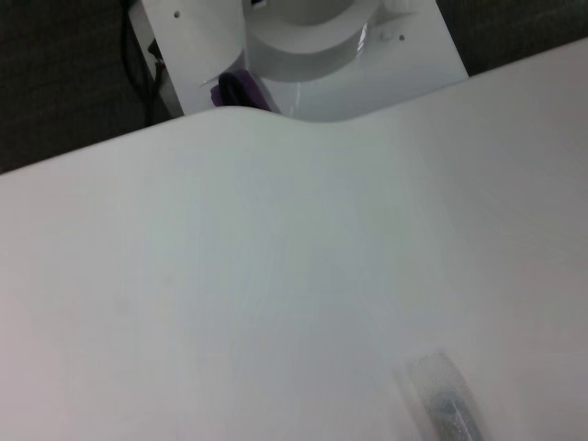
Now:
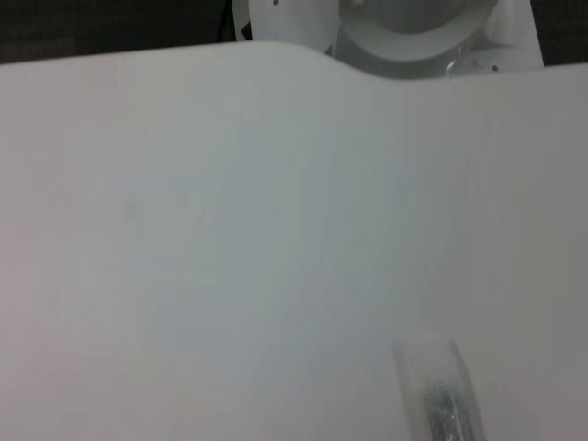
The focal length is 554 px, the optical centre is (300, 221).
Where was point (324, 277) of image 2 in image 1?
[316, 322]
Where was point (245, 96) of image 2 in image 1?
[201, 169]
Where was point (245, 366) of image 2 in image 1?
[264, 423]
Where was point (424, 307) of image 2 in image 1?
[410, 327]
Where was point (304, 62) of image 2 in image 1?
[248, 125]
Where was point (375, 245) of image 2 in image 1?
[354, 281]
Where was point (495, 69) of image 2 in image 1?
[402, 38]
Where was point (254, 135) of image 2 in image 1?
[219, 204]
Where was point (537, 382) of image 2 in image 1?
[521, 368]
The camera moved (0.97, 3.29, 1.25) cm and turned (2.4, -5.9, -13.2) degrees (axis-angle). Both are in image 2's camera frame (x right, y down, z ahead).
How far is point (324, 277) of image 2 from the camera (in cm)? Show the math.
In image 1: (316, 322)
Lens distortion: small
With the camera's turn undone = (316, 322) rotated by (-2.4, 5.9, 13.2) degrees = (347, 354)
Parallax in y = 354 − 277 = 77 px
Pixels from centre = 354 − 221 = 133 px
Depth = (focal length × move down − pixels from centre × move ahead) ÷ parallax = (554 × 3.29 − 133 × 1.25) ÷ 77 = (1822.66 − 166.25) ÷ 77 = 1656.41 ÷ 77 = 21.5 cm
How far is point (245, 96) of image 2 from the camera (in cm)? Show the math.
In image 1: (201, 169)
Lens distortion: small
With the camera's turn undone = (201, 169) rotated by (-2.4, 5.9, 13.2) degrees = (270, 178)
Parallax in y = 178 − 96 = 82 px
Pixels from centre = 178 − 221 = -43 px
Depth = (focal length × move down − pixels from centre × move ahead) ÷ parallax = (554 × 3.29 − (-43) × 1.25) ÷ 82 = (1822.66 − (-53.75)) ÷ 82 = 1876.41 ÷ 82 = 22.9 cm
